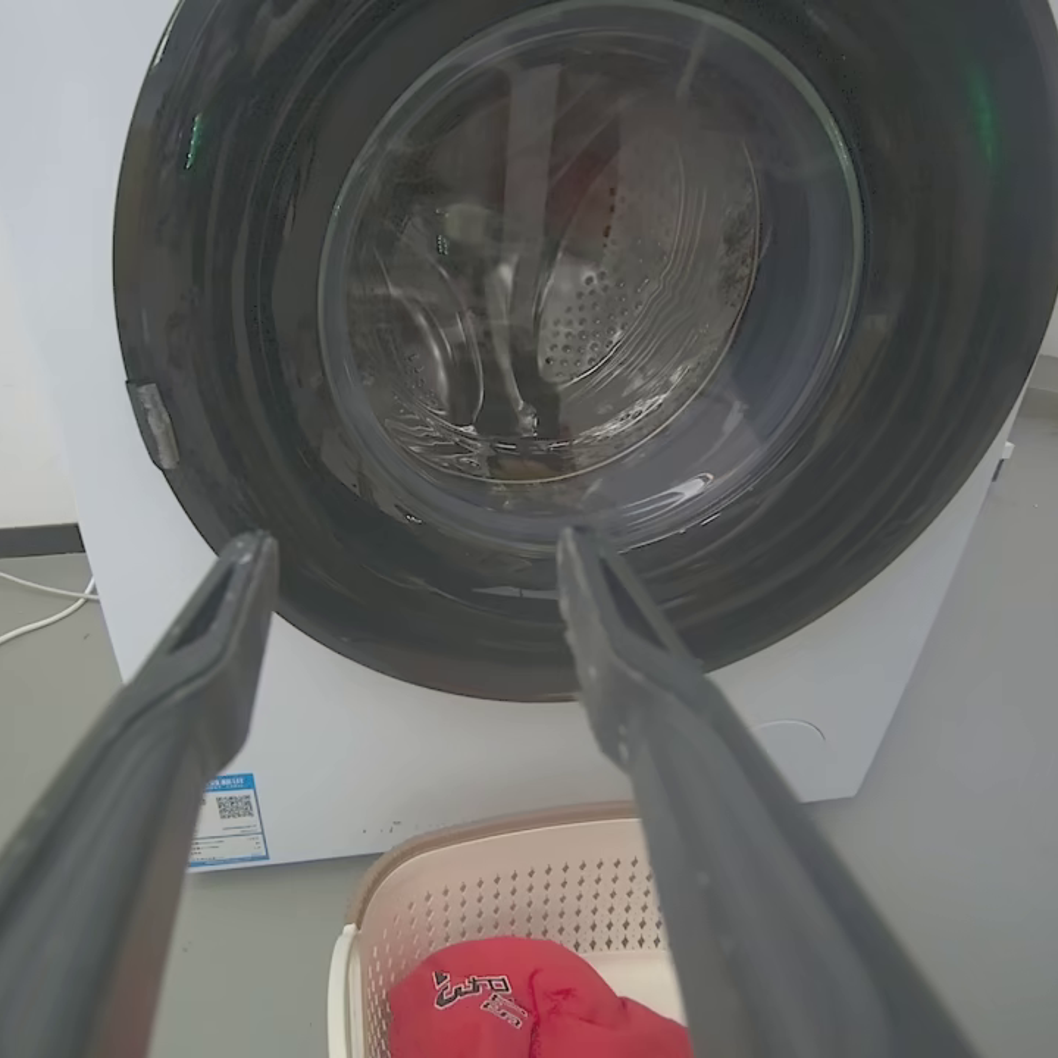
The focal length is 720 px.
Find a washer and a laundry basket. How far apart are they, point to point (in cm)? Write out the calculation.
Washer: pixel (500, 269), depth ≈ 44.1 cm
Laundry basket: pixel (526, 876), depth ≈ 53.9 cm
Gap in the image plane ≈ 42.6 cm
Depth gap = 53.9 - 44.1 = 9.8 cm
Total distance = √(gap in the image plane² + depth gap²) = √(42.6² + 9.8²) = 43.7 cm
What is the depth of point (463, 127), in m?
0.376
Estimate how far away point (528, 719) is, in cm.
56.7
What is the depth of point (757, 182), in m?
0.406
